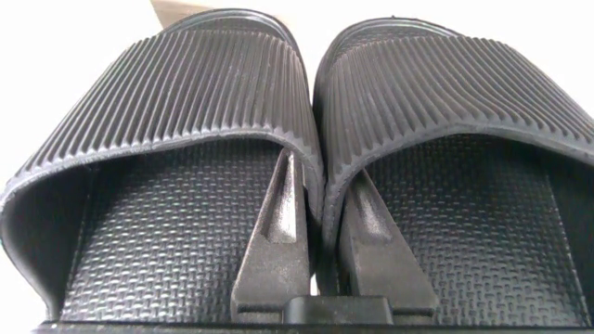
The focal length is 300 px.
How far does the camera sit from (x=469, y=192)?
108 mm

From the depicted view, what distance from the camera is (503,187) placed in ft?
0.344

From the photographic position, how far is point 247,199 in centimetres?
10.7

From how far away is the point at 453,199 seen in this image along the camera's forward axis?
0.352 ft

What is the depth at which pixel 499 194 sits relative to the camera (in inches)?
4.11

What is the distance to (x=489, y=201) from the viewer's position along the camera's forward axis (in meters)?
0.105

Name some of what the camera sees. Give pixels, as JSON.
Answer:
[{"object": "slippers", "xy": [186, 121]}]

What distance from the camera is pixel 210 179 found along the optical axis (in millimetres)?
110

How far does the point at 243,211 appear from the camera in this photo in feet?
0.341
